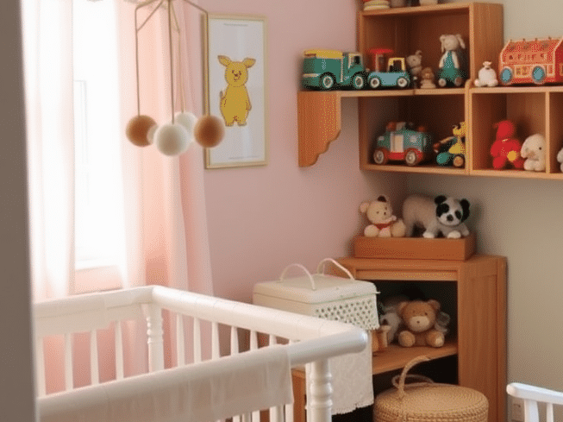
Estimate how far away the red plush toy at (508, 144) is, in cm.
380.5
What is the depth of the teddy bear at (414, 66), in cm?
409.0
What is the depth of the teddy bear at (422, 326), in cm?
400.8
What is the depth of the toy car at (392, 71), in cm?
399.6
